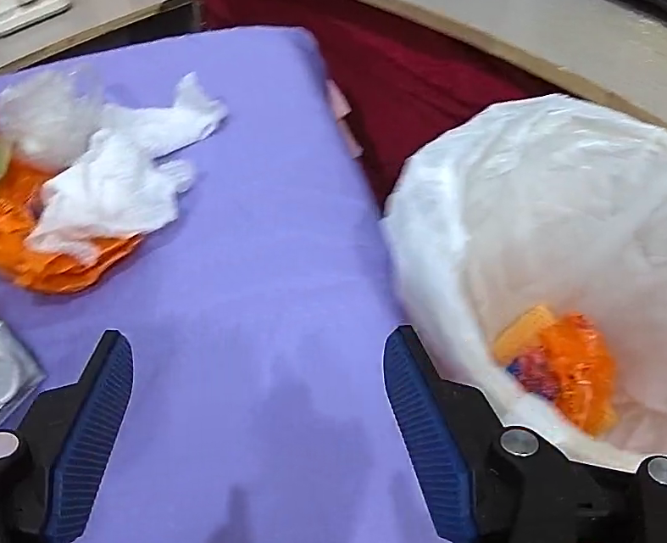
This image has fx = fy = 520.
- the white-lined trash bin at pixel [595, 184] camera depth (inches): 14.1
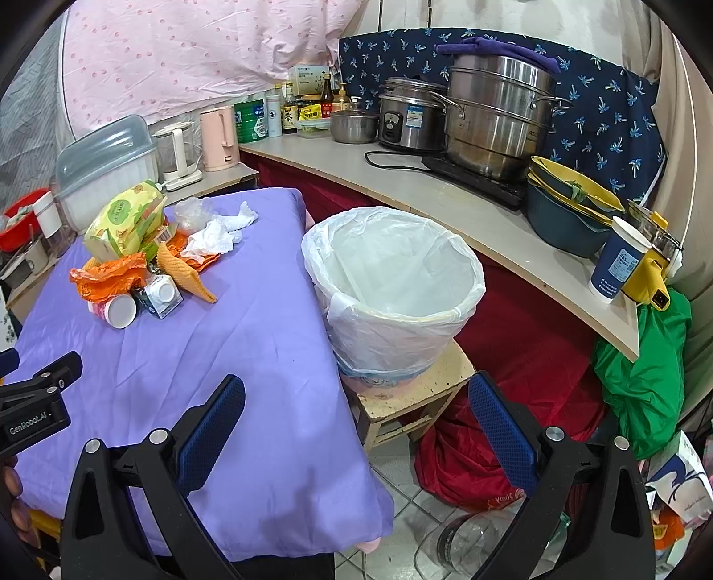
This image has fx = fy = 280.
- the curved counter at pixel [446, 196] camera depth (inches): 21.8
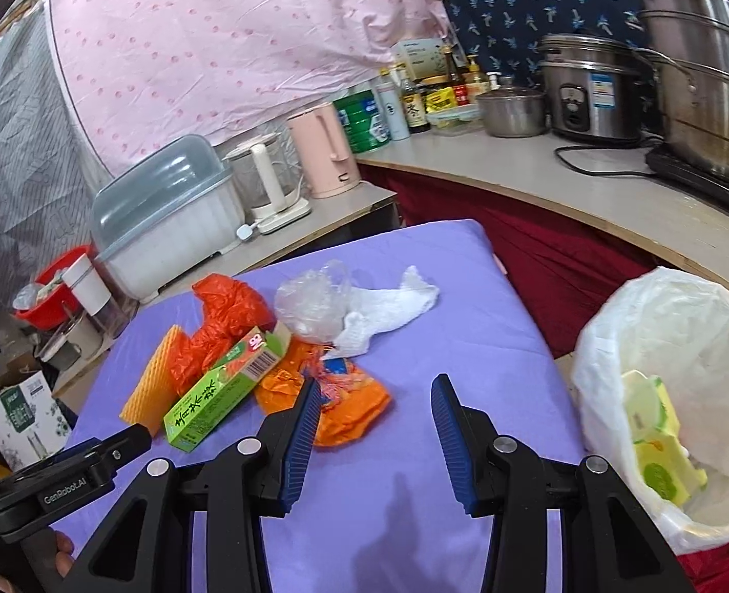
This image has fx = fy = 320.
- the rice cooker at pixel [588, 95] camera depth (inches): 16.9
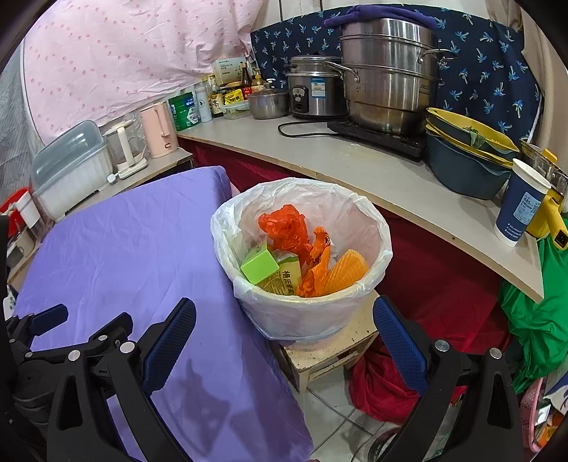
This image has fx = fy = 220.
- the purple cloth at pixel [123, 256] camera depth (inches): 13.2
